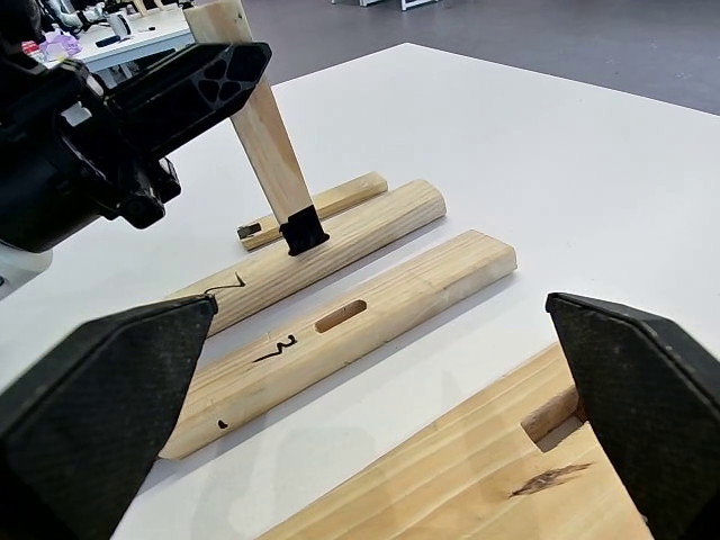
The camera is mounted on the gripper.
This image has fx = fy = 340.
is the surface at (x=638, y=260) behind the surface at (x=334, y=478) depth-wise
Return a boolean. true
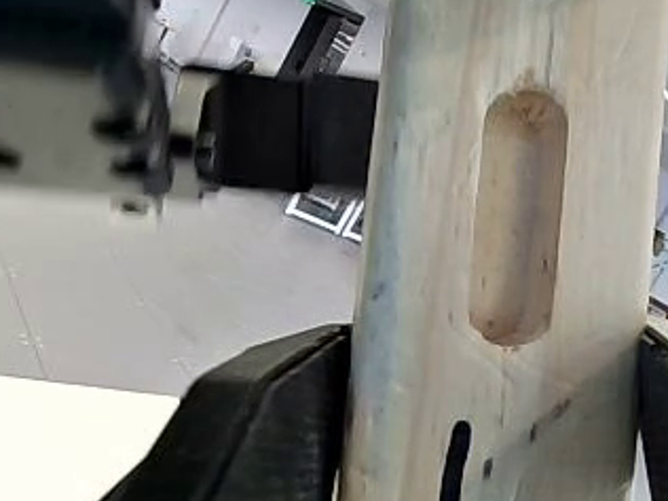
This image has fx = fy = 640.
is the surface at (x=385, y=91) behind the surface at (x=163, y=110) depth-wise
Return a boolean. false
